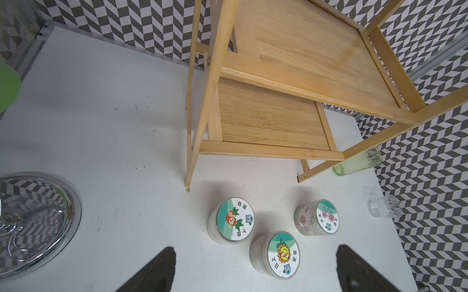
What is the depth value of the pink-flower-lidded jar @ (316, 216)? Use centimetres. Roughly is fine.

41 cm

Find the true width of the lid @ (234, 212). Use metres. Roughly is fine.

0.08 m

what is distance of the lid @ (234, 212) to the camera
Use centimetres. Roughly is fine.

32 cm

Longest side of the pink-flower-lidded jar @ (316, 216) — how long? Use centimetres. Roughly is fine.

11 cm

